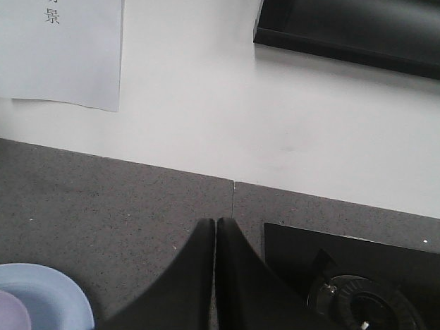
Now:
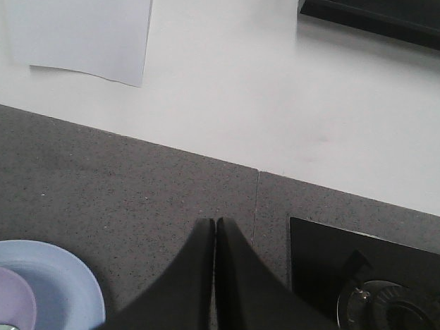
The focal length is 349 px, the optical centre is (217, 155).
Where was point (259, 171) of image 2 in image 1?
[234, 182]
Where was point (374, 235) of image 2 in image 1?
[341, 234]
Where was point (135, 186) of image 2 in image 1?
[117, 205]
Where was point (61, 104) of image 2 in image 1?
[44, 131]
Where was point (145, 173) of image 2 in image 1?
[127, 191]
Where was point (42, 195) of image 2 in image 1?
[30, 220]
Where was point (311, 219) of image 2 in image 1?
[283, 223]
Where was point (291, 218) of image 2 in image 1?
[265, 224]
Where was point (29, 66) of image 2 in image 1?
[11, 99]
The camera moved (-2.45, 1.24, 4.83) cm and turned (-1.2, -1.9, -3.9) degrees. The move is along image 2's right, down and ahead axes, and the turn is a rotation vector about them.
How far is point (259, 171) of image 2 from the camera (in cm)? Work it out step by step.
In image 1: (234, 182)
Lens distortion: small
Without the rotation = (234, 182) rotated by (1.2, 1.9, 3.9) degrees = (244, 176)
Shift in x = 244 - 259 = -15 px
Pixels from centre = 244 - 217 = 27 px
Depth = (focal length · move right - pixels from centre · move ahead) / shift = (349 · (-2.45) - 27 · 4.83) / (-15) = (-855.05 - 130.41) / (-15) = -985.46 / (-15) = 65.7 cm
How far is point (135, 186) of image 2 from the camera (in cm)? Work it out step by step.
In image 1: (117, 205)
Lens distortion: small
Without the rotation = (117, 205) rotated by (1.2, 1.9, 3.9) degrees = (127, 191)
Shift in x = 127 - 135 = -8 px, too small to triangulate
Depth by eye ≈ 57.3 cm
